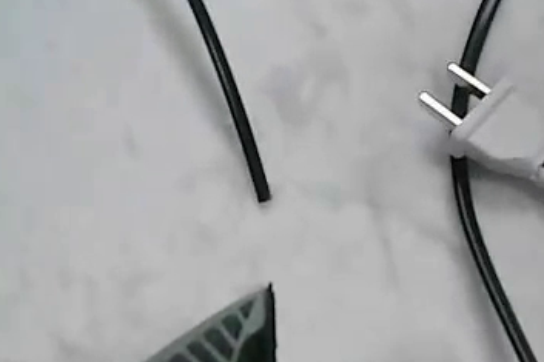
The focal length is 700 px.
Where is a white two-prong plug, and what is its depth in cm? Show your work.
Position in the image: (503, 134)
Edge pixels: (495, 170), (526, 100)
Span in the image = √((526 - 495)² + (170 - 100)²) = 77 px
Real span ≈ 1.9 cm
Depth = focal length · real span / span in the image = 700 · 1.9 / 77 = 17.3 cm
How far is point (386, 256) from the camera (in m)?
0.189
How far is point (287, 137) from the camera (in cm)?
20.7
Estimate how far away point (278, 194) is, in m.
0.204
